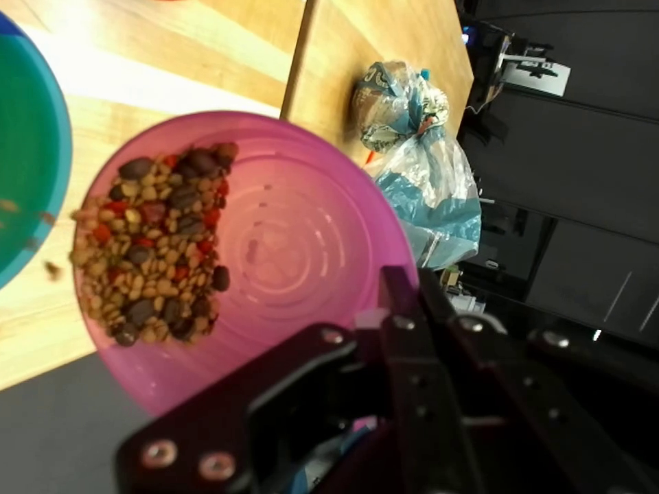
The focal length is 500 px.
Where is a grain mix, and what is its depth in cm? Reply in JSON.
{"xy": [155, 275], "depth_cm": 17.9}
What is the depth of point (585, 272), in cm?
508.7
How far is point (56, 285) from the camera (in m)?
0.300
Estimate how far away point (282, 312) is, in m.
0.194
